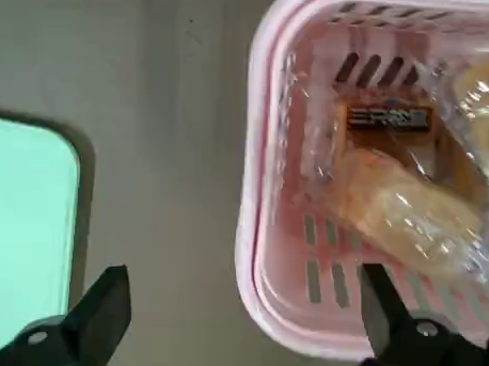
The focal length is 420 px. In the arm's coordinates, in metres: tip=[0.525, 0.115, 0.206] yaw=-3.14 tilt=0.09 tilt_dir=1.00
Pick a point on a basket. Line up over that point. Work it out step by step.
Basket: at (337, 29)
Going straight down, the gripper lands at: (259, 216)
Error right in the picture ≈ 0.053 m
Error up in the picture ≈ 0.095 m
Picture right, in the arm's axes = (cos(yaw), sin(yaw)) = (cos(-3.14), sin(-3.14)) = (-1.000, -0.002)
Picture up, in the arm's axes = (-sin(yaw), cos(yaw)) = (0.002, -1.000)
Move = error right * picture right + error up * picture up = 0.053 * (-1.000, -0.002) + 0.095 * (0.002, -1.000) = (-0.053, -0.095) m
Goal = tip + move = (0.525, 0.115) + (-0.053, -0.095) = (0.472, 0.020) m
Length of the move = sqrt((-0.053)^2 + (-0.095)^2) = 0.109 m
Lined up before the move (within 0.02 m)? 0.109 >= 0.02, so no
